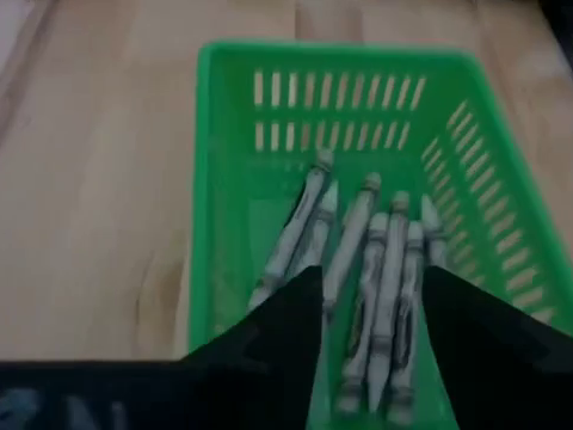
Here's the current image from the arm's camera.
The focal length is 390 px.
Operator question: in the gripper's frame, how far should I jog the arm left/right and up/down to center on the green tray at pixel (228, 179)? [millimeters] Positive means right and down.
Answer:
(-53, -20)
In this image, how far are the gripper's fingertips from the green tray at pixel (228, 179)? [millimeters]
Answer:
71
